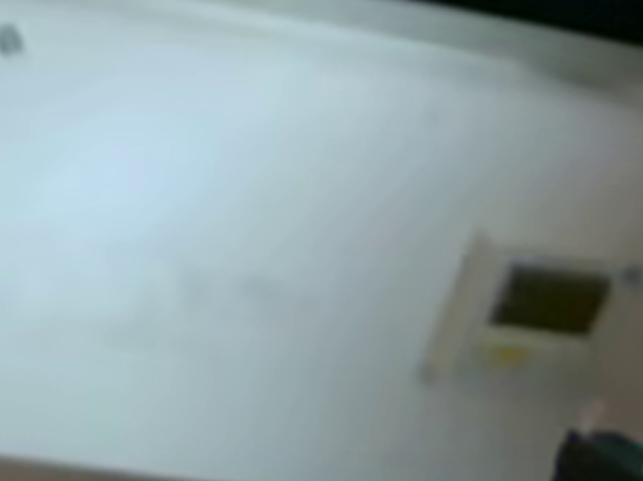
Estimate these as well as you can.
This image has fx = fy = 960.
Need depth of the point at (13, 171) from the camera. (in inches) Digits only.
23.3
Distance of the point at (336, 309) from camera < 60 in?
yes
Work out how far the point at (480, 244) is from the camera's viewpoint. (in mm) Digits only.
691
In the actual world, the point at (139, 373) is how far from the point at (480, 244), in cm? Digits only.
25.6
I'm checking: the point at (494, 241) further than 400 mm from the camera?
yes
